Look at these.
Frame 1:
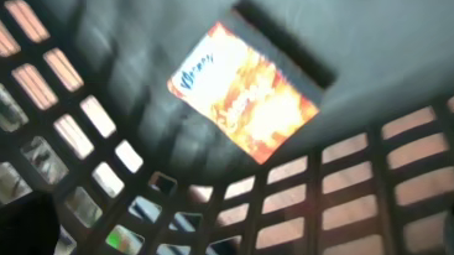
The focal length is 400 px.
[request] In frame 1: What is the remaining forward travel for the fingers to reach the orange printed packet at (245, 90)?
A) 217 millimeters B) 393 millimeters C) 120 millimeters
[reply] C
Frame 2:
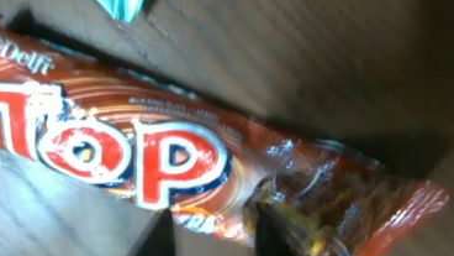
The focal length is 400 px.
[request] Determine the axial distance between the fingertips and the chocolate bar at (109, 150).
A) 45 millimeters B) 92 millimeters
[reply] A
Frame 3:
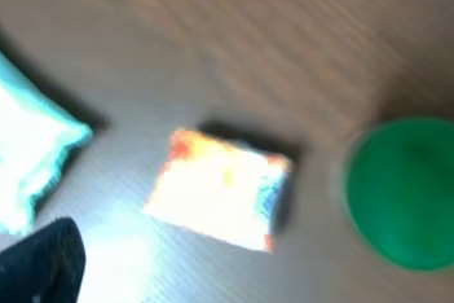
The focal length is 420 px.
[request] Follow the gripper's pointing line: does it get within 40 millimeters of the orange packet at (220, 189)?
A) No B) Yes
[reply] A
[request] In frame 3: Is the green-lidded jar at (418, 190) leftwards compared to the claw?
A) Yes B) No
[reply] B
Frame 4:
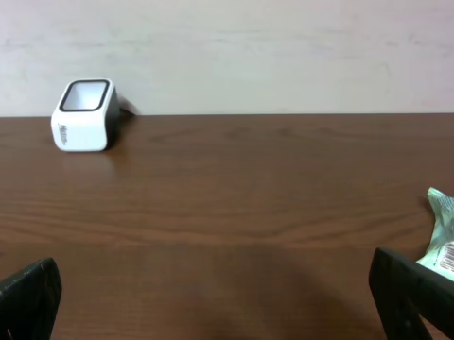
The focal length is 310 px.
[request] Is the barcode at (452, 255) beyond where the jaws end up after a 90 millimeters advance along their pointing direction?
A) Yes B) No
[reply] A
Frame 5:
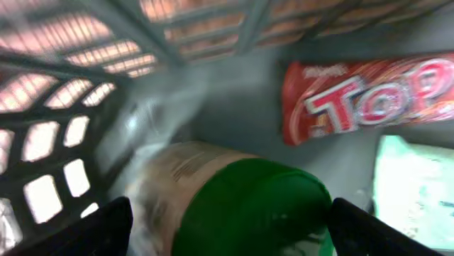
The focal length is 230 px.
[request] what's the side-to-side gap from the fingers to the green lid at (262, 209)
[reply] 12 millimeters to the right
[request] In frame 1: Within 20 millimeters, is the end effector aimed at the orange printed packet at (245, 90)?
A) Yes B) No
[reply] B
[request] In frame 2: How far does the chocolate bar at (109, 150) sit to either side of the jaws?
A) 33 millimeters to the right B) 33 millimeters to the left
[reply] B
